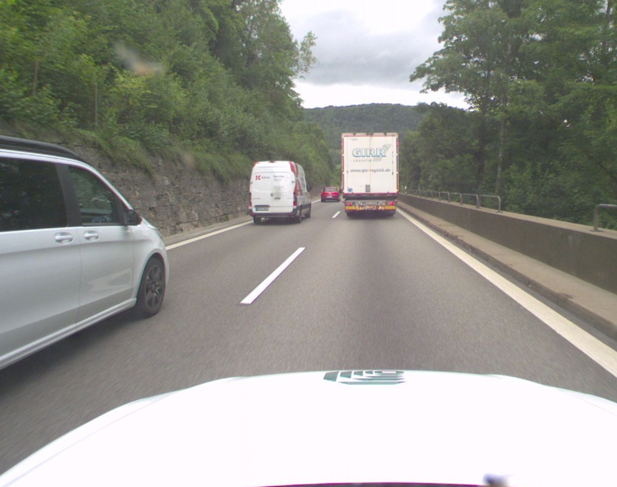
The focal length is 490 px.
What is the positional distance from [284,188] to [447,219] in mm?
6407

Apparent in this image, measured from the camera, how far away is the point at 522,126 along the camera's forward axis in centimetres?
2997

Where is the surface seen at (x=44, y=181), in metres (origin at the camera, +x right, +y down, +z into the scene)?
(-2.21, -0.54, 4.38)

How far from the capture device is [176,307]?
255 inches

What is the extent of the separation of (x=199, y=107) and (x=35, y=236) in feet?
58.3

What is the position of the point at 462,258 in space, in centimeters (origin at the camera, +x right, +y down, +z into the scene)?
(318, 30, 994)

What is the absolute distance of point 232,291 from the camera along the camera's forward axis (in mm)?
7353

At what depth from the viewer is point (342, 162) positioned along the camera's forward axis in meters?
21.4

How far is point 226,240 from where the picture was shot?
47.9ft

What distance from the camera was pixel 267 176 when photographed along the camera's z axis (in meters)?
18.8

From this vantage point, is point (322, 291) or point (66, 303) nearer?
point (66, 303)

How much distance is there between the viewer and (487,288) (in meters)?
7.01

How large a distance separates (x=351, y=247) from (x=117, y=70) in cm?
1110

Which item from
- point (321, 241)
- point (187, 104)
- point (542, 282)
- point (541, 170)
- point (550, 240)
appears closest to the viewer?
point (542, 282)

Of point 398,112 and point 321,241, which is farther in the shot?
point 398,112

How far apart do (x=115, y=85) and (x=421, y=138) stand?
5098cm

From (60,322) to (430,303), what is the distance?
13.3 feet

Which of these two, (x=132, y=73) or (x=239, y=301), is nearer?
(x=239, y=301)

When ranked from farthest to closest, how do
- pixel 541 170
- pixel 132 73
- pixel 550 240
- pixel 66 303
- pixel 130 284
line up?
pixel 541 170 → pixel 132 73 → pixel 550 240 → pixel 130 284 → pixel 66 303

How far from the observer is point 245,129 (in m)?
28.2

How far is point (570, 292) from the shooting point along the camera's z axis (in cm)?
596

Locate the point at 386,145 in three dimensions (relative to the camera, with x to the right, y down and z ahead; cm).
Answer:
(346, -427, 2102)

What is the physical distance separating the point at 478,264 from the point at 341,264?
8.72 ft
